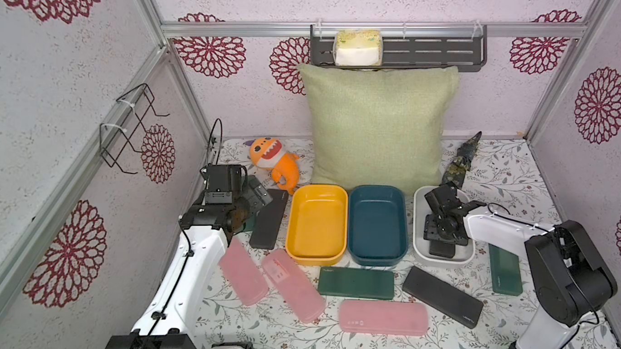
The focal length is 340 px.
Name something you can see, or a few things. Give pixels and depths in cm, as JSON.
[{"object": "dark green pencil case front", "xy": [371, 283], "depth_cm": 89.2}]
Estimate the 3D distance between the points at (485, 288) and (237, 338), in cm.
63.6
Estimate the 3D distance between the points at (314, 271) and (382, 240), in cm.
20.9
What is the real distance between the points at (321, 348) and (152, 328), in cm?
48.4
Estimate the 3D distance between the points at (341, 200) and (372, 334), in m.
0.37
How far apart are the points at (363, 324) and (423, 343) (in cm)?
14.9
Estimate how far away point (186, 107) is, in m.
1.13
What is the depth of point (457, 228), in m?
0.71
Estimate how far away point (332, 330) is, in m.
0.83
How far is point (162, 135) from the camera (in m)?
1.00
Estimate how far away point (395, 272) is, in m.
0.92
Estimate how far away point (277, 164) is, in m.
1.09
